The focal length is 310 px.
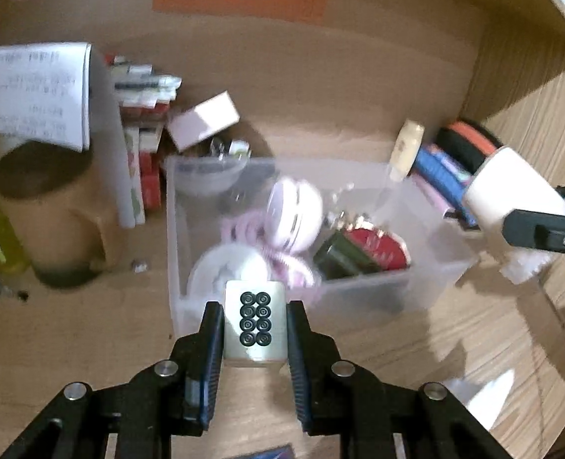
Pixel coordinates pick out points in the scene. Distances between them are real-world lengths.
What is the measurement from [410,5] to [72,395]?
516 millimetres

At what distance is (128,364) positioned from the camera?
18.7 cm

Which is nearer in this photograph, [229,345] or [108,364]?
[229,345]

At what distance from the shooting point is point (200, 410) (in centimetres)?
6.7

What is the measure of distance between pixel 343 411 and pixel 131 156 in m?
0.265

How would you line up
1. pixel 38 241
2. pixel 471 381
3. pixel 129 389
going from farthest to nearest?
1. pixel 471 381
2. pixel 38 241
3. pixel 129 389

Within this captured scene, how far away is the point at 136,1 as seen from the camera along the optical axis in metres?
0.233

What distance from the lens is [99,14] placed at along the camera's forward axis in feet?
0.738

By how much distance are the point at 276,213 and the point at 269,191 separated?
3.14 inches

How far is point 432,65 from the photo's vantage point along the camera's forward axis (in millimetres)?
402

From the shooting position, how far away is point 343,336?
0.243 m

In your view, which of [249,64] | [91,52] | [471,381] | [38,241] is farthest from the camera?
[249,64]

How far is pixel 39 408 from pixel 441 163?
1.817 ft

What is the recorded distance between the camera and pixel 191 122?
287 millimetres

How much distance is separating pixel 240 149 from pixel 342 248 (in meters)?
0.164

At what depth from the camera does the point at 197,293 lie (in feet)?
0.684

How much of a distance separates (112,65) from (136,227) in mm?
176

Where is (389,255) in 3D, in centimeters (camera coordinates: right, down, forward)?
(11.0, 2.6, 29.9)

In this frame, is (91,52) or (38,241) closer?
(91,52)

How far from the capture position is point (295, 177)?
0.315 meters

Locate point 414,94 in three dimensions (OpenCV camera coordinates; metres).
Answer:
(0.218, -0.219, 0.430)

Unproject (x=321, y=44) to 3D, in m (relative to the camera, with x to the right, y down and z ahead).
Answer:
(0.055, -0.237, 0.340)
